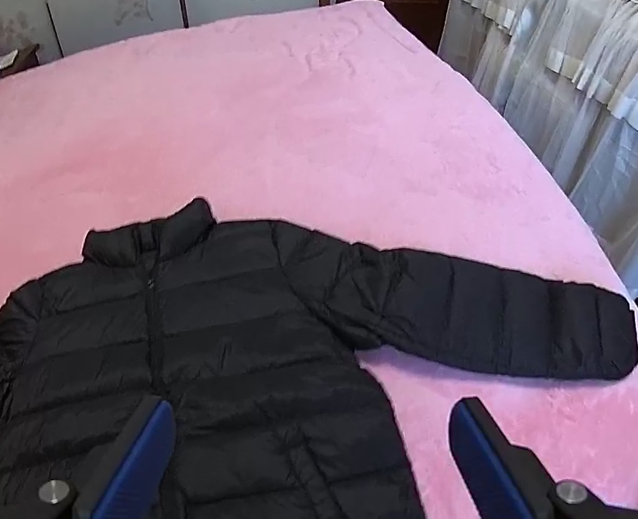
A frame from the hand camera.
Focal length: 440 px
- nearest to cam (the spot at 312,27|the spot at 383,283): spot at 383,283
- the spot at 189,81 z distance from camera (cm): 103.2
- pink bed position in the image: 239,114
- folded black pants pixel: no folded black pants visible
